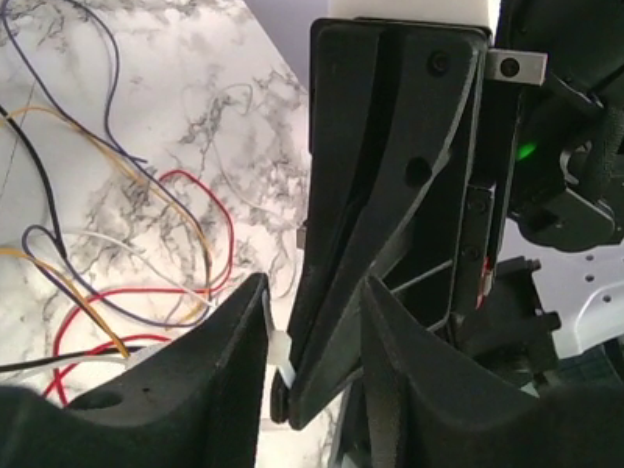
* **deeper of the point at [545, 159] and the point at [167, 382]:** The point at [545, 159].
* **the point at [492, 144] distance to camera:** 213 mm.
* **dist the point at [545, 159] to the point at [116, 429]:** 268 mm.
* **lens-to-point at [103, 119] distance:** 367 mm.
